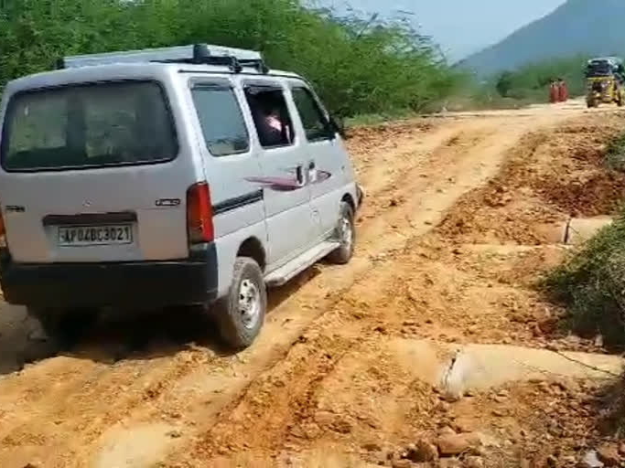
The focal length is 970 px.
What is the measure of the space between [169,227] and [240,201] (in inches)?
23.5

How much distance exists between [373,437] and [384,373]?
2.85 feet

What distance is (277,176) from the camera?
22.9ft

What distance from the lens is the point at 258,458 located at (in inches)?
184

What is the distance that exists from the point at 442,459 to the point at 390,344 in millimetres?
1728

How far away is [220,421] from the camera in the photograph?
5.08 m

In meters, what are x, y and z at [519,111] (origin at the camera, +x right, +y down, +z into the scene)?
(5.27, -3.11, 24.83)

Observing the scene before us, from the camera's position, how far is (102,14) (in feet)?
51.3

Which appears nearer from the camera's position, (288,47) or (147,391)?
(147,391)

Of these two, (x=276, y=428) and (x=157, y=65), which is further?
(x=157, y=65)

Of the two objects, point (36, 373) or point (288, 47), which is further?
point (288, 47)

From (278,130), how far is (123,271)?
189cm

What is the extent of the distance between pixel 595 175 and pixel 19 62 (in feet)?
27.2

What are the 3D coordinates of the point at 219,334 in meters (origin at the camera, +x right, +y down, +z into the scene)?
(-0.61, 0.66, 6.37)

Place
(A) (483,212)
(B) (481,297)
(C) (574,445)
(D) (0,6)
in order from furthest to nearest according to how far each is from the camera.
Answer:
(D) (0,6) > (A) (483,212) > (B) (481,297) > (C) (574,445)

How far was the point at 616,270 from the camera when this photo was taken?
642cm

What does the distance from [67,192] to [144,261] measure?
634 millimetres

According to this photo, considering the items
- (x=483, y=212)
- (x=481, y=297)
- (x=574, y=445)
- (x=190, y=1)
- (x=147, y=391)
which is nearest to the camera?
(x=574, y=445)

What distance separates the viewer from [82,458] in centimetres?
476

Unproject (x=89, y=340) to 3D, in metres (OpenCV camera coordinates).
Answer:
(-1.55, 0.74, 6.74)

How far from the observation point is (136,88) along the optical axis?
5.95 m

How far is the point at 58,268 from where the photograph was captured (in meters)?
6.08

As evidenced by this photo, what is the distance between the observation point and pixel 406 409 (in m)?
5.17
